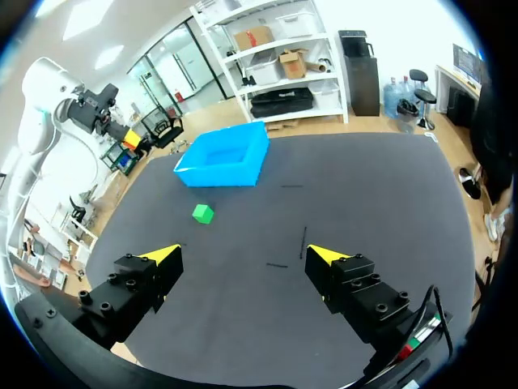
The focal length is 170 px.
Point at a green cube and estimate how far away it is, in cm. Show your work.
Location: (204, 213)
Edges: (195, 208), (212, 219)
Size in pixels = √((212 - 195)² + (219 - 208)²) = 20 px
Actual size ≈ 4.5 cm
Depth = focal length × actual size / size in pixels = 170 × 4.5 / 20 = 38.2 cm
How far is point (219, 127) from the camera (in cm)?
240.8
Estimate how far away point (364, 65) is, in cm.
102.6
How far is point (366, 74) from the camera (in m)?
1.100
